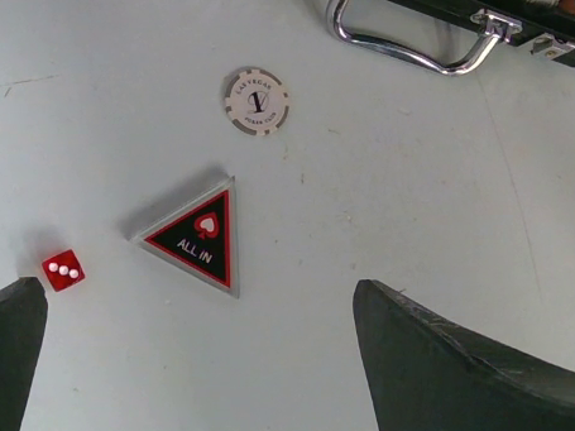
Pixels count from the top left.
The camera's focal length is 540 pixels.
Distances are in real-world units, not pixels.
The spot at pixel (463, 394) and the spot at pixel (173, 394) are 23.4 centimetres apart.
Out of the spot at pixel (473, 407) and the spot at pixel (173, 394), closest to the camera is the spot at pixel (473, 407).
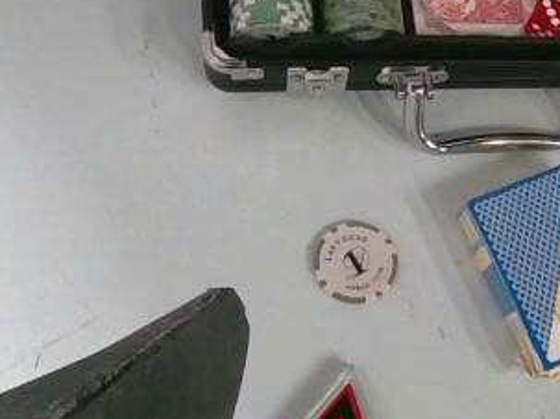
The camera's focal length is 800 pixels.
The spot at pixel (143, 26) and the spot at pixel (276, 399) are 19.6 centimetres apart.
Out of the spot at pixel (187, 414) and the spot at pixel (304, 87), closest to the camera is the spot at pixel (187, 414).
